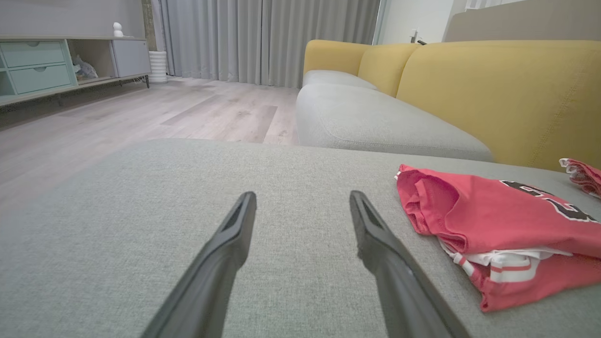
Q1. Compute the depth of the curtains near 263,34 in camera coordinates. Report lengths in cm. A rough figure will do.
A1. 340 centimetres.

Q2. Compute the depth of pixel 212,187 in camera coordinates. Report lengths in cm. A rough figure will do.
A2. 29 centimetres.

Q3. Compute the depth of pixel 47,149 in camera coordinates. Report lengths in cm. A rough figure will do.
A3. 114 centimetres.

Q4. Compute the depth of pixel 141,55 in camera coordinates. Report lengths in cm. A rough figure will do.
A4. 245 centimetres.

